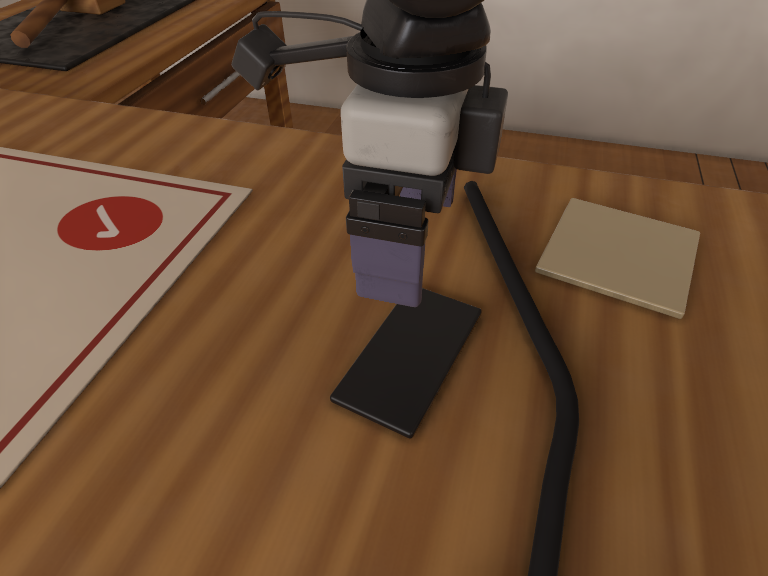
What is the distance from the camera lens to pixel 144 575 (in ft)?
1.030

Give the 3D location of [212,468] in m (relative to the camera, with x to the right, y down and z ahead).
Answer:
(-0.118, 0.124, 0.362)

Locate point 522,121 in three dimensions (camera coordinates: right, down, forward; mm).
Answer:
(609, -732, 2321)

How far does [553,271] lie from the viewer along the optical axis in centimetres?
49.0

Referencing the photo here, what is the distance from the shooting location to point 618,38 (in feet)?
6.556

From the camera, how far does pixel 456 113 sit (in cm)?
25.2

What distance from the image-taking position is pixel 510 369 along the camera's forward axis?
0.420 meters

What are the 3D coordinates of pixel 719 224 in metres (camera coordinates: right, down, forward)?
(0.350, -0.066, 0.551)

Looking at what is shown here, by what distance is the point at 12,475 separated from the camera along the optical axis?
1.182 feet

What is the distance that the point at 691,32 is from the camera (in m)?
1.918

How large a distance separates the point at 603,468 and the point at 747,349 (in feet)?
0.590

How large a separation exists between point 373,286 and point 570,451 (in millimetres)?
178

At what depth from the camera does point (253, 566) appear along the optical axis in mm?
317

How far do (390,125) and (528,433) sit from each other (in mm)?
246

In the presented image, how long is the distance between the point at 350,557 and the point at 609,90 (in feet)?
7.390

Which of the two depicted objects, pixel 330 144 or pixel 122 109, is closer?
pixel 330 144

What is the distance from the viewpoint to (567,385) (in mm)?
389

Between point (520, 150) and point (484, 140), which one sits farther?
point (520, 150)

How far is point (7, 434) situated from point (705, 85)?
2392mm

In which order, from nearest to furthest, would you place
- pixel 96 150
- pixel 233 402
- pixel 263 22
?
pixel 233 402 < pixel 96 150 < pixel 263 22

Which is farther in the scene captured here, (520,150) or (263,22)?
(520,150)

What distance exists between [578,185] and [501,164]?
0.094 metres

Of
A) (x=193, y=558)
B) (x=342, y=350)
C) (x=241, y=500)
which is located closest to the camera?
(x=193, y=558)
